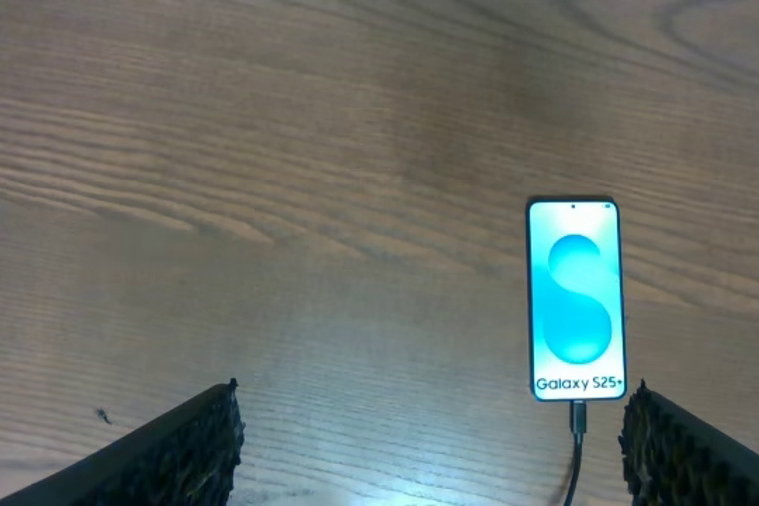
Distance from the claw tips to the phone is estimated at 28.8 centimeters.
